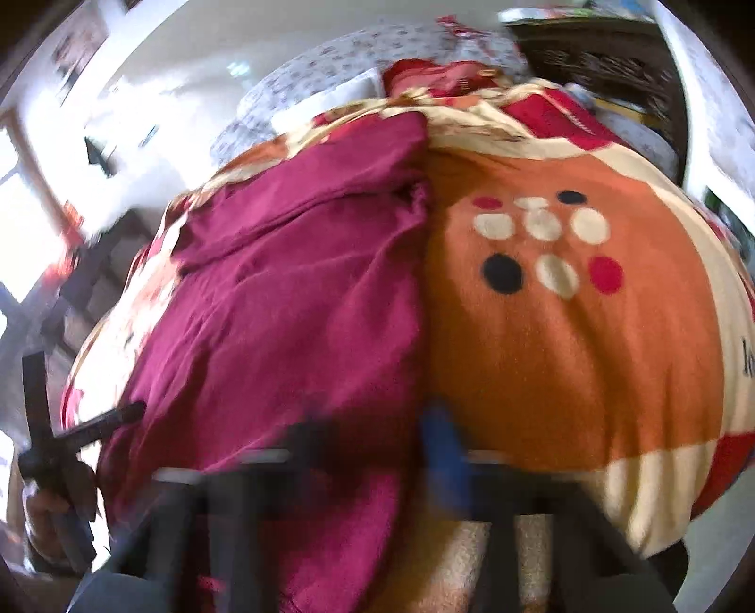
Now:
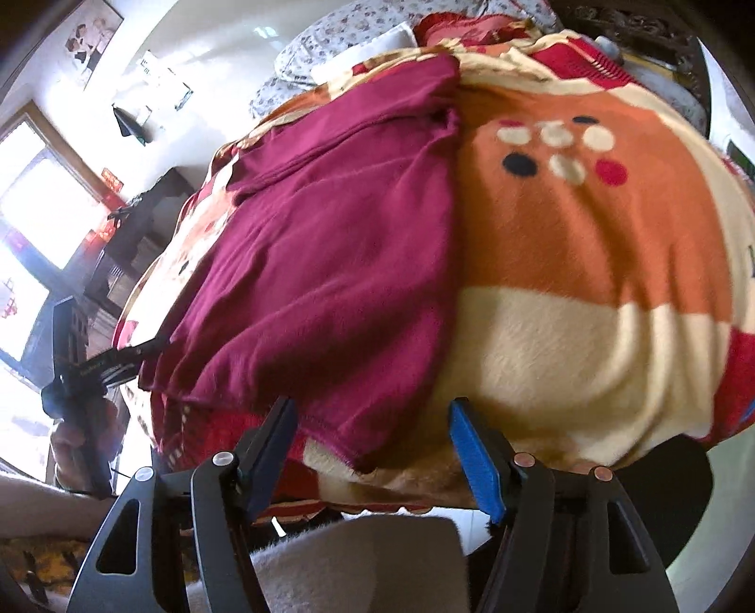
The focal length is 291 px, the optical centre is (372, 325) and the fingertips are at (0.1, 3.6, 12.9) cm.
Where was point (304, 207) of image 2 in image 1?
[246, 308]
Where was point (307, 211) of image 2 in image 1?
[250, 314]
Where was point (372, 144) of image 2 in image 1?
[327, 229]
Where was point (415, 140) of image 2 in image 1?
[377, 228]
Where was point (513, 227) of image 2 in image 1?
[493, 374]
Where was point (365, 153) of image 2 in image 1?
[319, 239]
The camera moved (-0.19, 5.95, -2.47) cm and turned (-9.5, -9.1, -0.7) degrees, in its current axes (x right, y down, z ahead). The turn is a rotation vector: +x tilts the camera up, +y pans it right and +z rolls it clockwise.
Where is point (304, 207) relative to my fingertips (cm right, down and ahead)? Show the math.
In image 1: (246, 308)
Lens distortion: too large to triangulate
Depth by eye ~ 25.4 cm
Right of the camera ~ -6.4 cm
Down from the camera ~ -11.2 cm
Offset = (right, down, depth) - fingertips = (-6.4, -11.2, 25.4) - (0.1, 3.6, 12.9) = (-6.5, -14.8, 12.5) cm
Would the fingertips close on that exact spot? no
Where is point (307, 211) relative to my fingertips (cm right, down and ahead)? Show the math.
In image 1: (250, 314)
Lens distortion: too large to triangulate
Depth by eye ~ 24.8 cm
Right of the camera ~ -5.9 cm
Down from the camera ~ -10.5 cm
Offset = (right, down, depth) - fingertips = (-5.9, -10.5, 24.8) - (0.1, 3.6, 12.9) = (-6.0, -14.1, 11.9) cm
Would the fingertips close on that exact spot? no
